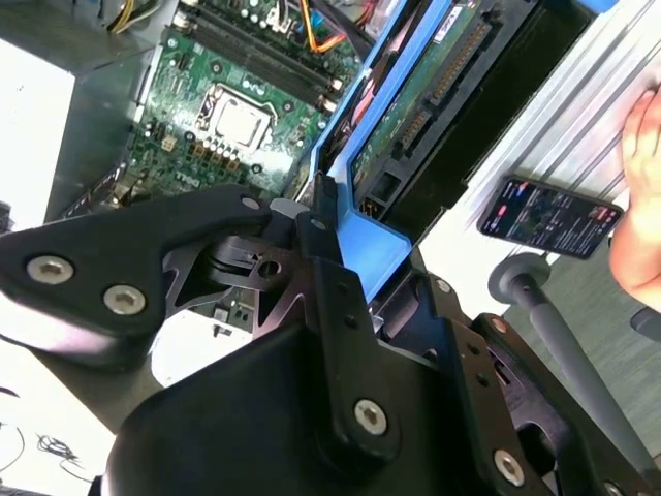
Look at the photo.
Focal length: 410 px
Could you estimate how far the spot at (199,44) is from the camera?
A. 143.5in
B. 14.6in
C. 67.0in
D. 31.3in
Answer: B. 14.6in
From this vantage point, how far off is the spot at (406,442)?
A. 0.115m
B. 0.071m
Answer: B. 0.071m
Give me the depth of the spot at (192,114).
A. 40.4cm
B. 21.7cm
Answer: A. 40.4cm
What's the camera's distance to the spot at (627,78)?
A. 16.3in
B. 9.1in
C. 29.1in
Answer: A. 16.3in
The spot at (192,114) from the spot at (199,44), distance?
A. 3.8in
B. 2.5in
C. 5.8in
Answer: B. 2.5in
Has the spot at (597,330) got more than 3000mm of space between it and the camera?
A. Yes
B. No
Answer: B. No
